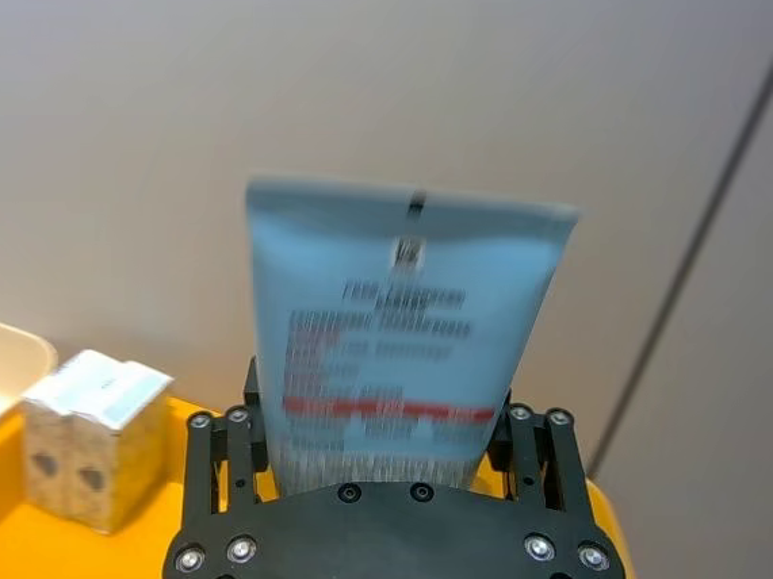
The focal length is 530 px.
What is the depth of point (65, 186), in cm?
37.0
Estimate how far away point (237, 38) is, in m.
0.299
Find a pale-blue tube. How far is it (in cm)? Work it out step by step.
Pixel: (398, 296)
Endpoints: (257, 336), (527, 336)
Size in pixels = 527 - 257 = 270 px
Physical size ≈ 6.7 cm
Depth = focal length · physical size / size in pixels = 530 · 6.7 / 270 = 13.2 cm
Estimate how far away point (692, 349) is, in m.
0.289
